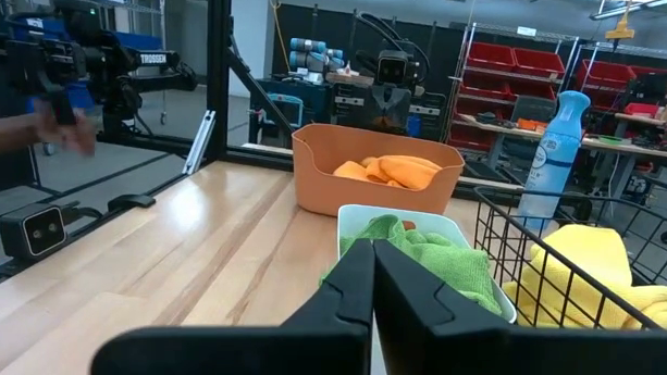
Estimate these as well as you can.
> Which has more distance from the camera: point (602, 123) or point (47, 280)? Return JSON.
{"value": "point (602, 123)"}
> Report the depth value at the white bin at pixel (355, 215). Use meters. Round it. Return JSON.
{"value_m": 0.4}
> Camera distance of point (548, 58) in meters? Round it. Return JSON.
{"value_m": 3.7}
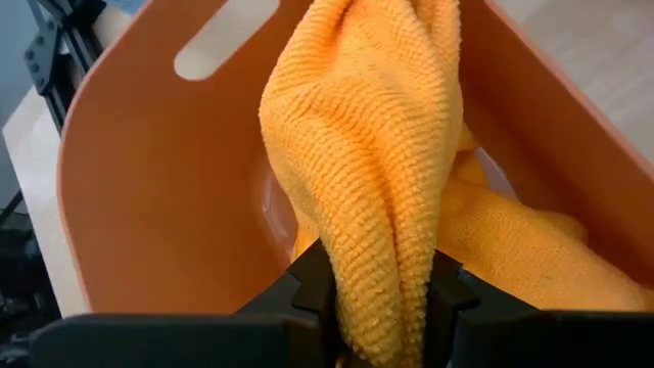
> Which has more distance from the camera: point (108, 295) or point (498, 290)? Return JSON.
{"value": "point (108, 295)"}
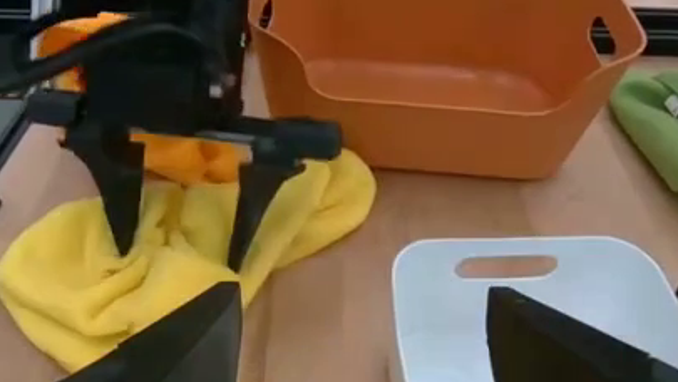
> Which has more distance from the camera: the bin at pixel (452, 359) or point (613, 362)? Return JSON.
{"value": "bin at pixel (452, 359)"}
